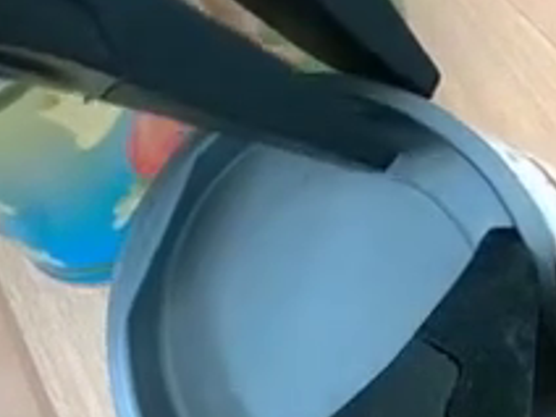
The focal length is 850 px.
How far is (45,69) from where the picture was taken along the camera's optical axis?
0.317 ft

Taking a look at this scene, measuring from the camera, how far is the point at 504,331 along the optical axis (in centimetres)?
7.5

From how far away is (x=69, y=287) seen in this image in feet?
0.959

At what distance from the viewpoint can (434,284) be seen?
0.114 meters

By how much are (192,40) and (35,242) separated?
0.177 metres

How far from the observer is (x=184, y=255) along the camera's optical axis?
5.03 inches

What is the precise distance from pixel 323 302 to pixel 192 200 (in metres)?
0.024

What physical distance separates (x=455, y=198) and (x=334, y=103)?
0.79 inches

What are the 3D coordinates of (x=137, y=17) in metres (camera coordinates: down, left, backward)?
(-0.021, 0.015, -0.095)

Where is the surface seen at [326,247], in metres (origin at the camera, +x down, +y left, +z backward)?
(0.005, -0.007, -0.122)

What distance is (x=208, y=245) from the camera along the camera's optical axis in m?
0.127

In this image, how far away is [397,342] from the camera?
117 mm

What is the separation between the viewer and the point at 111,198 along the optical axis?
0.828 feet

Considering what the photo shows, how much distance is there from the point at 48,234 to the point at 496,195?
17.9cm

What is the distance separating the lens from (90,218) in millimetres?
255

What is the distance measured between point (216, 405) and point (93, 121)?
0.123m

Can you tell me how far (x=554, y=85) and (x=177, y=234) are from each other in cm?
18.9

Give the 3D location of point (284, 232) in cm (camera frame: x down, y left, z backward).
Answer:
(0.3, -0.2, -12.4)
